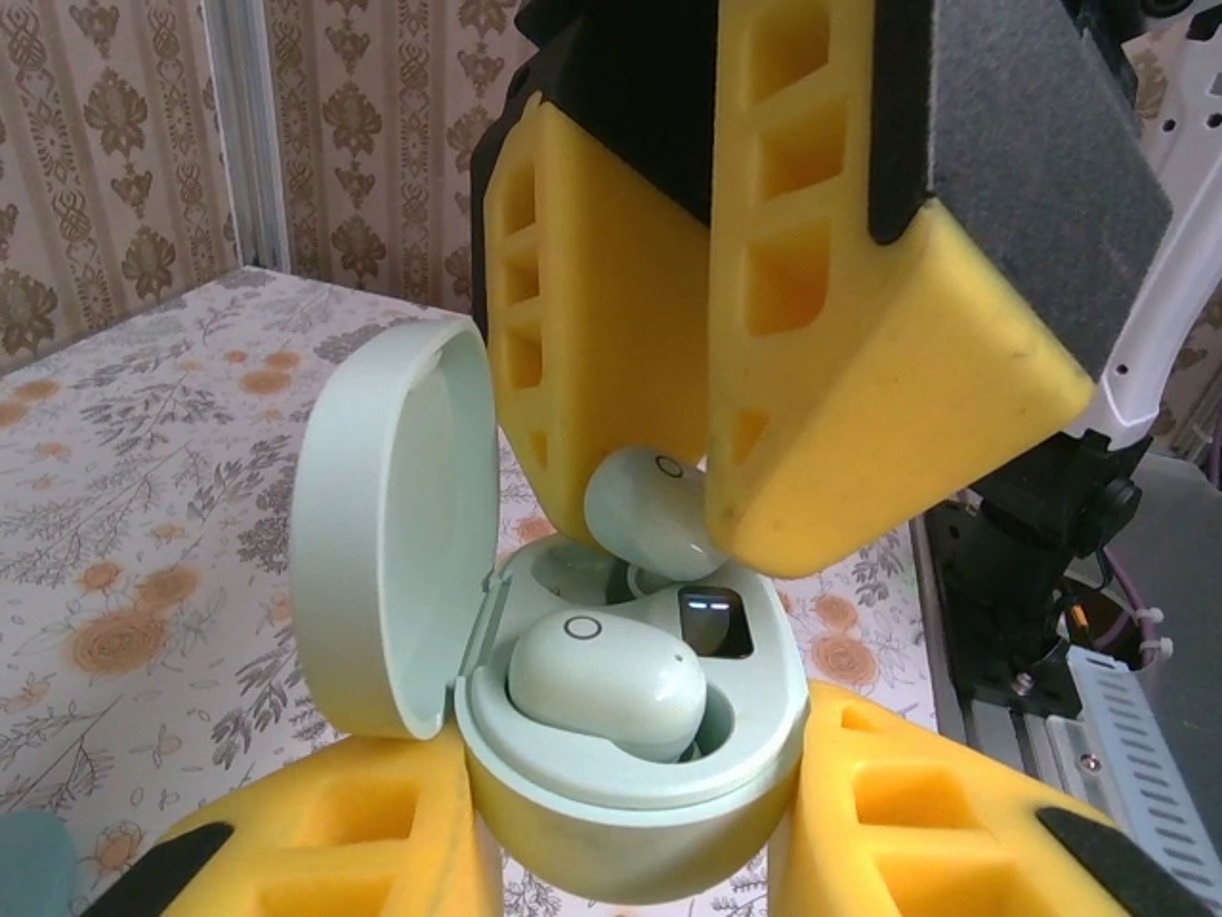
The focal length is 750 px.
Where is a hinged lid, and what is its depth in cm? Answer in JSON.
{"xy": [417, 514], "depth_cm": 8.2}
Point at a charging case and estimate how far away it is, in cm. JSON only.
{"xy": [409, 625], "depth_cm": 7.8}
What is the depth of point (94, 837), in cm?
30.3
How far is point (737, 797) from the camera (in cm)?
6.9
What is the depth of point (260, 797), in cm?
6.6
